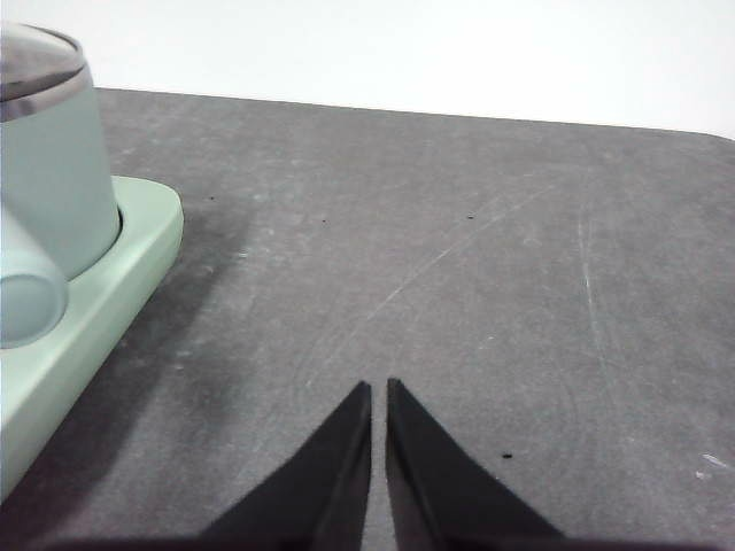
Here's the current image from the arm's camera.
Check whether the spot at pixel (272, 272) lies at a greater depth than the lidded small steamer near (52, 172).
Yes.
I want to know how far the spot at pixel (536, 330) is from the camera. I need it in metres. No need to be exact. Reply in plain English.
From where the picture was taken, the spot at pixel (536, 330) is about 0.33 metres away.
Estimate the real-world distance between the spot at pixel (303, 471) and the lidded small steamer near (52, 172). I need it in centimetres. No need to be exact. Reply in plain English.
Going straight from the spot at pixel (303, 471) to the lidded small steamer near (52, 172) covers 21 centimetres.
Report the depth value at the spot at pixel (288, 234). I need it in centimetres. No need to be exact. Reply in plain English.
The depth of the spot at pixel (288, 234) is 41 centimetres.
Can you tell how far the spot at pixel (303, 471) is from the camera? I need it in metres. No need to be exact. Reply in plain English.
From the viewpoint of this photo, the spot at pixel (303, 471) is 0.08 metres away.
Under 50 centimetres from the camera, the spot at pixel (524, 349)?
Yes.
